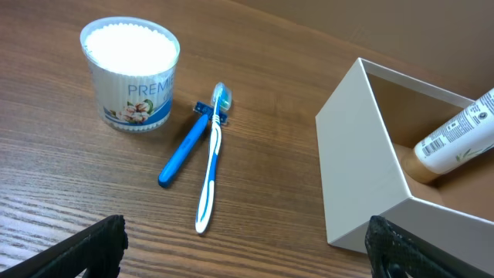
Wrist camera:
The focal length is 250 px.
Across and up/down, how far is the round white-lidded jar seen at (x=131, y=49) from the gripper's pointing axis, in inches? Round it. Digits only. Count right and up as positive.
[-4, 2]
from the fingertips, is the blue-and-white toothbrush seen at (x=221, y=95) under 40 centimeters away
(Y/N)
Y.
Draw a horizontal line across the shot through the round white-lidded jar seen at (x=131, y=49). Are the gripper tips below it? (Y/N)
Y.
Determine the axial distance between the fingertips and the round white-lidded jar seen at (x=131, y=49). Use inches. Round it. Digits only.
6
